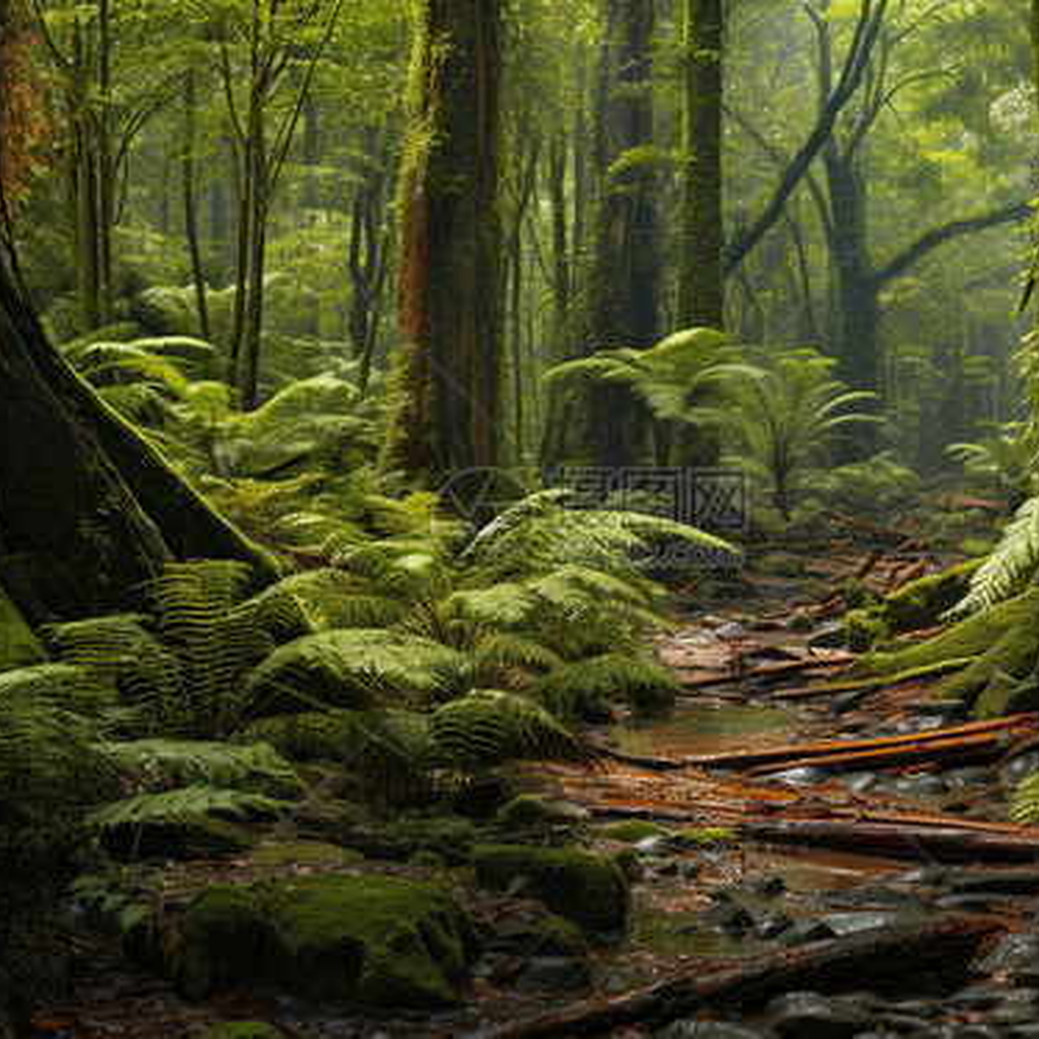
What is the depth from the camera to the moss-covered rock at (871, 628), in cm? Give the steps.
Opposite edges: (844, 633), (892, 633)
Physical size across the line of sight ≈ 32.1 cm
Apparent size = 892 - 844 = 48 px
Focal length ≈ 1090 px
Distance = focal length × physical size / apparent size = 1090 × 32.1 / 48 = 728.9 cm
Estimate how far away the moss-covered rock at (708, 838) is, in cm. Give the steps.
Opposite edges: (668, 838), (739, 838)
Physical size across the line of sight ≈ 23.5 cm
Apparent size = 739 - 668 = 71 px
Distance = focal length × physical size / apparent size = 1090 × 23.5 / 71 = 360.8 cm
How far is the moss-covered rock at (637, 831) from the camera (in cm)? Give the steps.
Opposite edges: (601, 835), (664, 827)
Physical size across the line of sight ≈ 21.3 cm
Apparent size = √((664 - 601)² + (835 - 827)²) = 64 px
Distance = focal length × physical size / apparent size = 1090 × 21.3 / 64 = 362.8 cm
